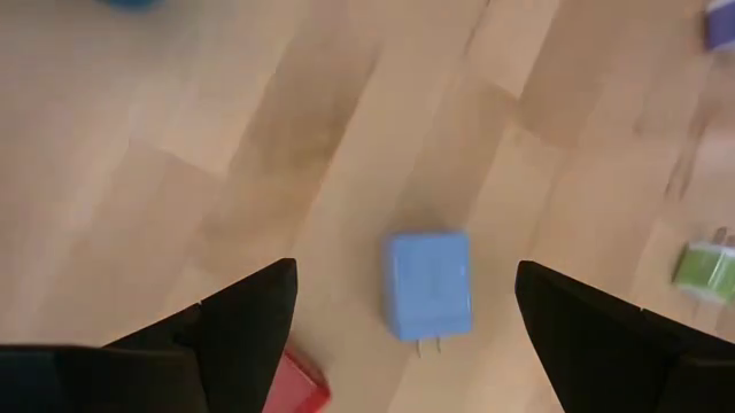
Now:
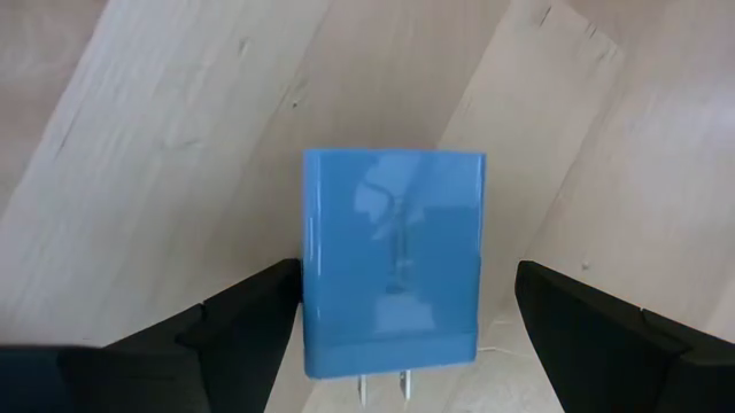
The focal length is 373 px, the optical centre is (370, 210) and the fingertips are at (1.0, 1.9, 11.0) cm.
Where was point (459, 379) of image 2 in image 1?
[466, 344]
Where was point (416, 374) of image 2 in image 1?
[443, 341]
